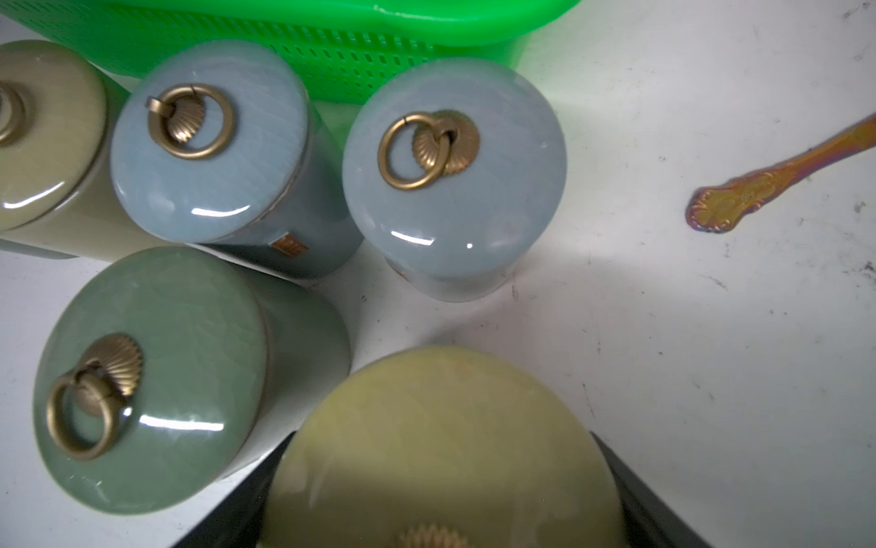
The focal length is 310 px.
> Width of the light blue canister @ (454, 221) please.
~0.075m
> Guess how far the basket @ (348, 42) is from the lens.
~0.142m
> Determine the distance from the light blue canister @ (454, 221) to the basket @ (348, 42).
~0.105m
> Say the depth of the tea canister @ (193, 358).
~0.094m
